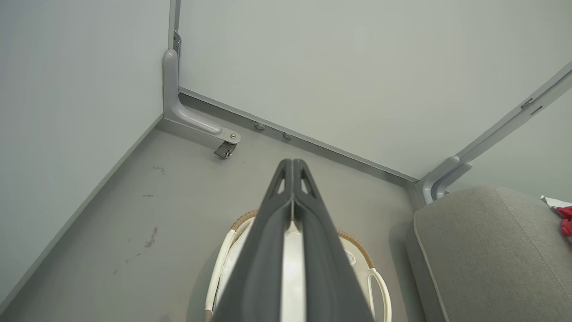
What depth would a depth sensor at the camera report for the seat @ (482, 250)?
(A) 8.2 inches
(B) 17.2 inches
(C) 36.0 inches
(D) 75.2 inches
B
Calculate the distance from the point at (509, 300) to the basket @ (357, 245).
(A) 31.5 inches
(B) 52.9 inches
(C) 18.7 inches
(D) 11.2 inches
D
Report the depth value at the point at (509, 300).
(A) 48.8 inches
(B) 26.5 inches
(C) 89.9 inches
(D) 14.4 inches
D
Please tell me whether the point at (126, 109) or the point at (48, 158) is farther from the camera.
(A) the point at (126, 109)
(B) the point at (48, 158)
A
